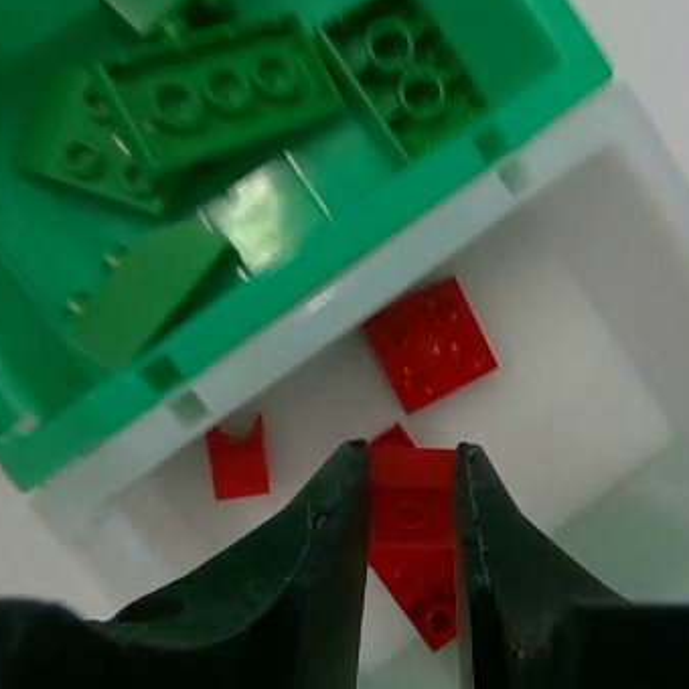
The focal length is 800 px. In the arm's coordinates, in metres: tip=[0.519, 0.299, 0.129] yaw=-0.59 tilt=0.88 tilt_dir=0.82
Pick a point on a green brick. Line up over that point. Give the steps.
Green brick: at (232, 92)
Spot straight below the gripper: (411, 461)
Offset right in the picture ≈ -0.039 m
Offset up in the picture ≈ 0.093 m
Picture right, in the arm's axes = (cos(yaw), sin(yaw)) = (cos(-0.59), sin(-0.59)) = (0.831, -0.556)
Picture up, in the arm's axes = (-sin(yaw), cos(yaw)) = (0.556, 0.831)
Move = offset right × picture right + offset up × picture up = -0.039 × (0.831, -0.556) + 0.093 × (0.556, 0.831) = (0.019, 0.099) m
New position = tip + move = (0.519, 0.299) + (0.019, 0.099) = (0.538, 0.398) m
Length of the move = √(0.019² + 0.099²) = 0.101 m
Already lined up (within 0.02 m)? 0.101 ≥ 0.02, so no
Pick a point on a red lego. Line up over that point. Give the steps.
Red lego: at (430, 345)
Spot straight below the gripper: (411, 461)
Offset right in the picture ≈ 0.018 m
Offset up in the picture ≈ 0.022 m
Picture right, in the arm's axes = (cos(yaw), sin(yaw)) = (cos(-0.59), sin(-0.59)) = (0.831, -0.556)
Picture up, in the arm's axes = (-sin(yaw), cos(yaw)) = (0.556, 0.831)
Move = offset right × picture right + offset up × picture up = 0.018 × (0.831, -0.556) + 0.022 × (0.556, 0.831) = (0.027, 0.008) m
New position = tip + move = (0.519, 0.299) + (0.027, 0.008) = (0.546, 0.307) m
Length of the move = √(0.027² + 0.008²) = 0.028 m
Already lined up (within 0.02 m)? 0.028 ≥ 0.02, so no
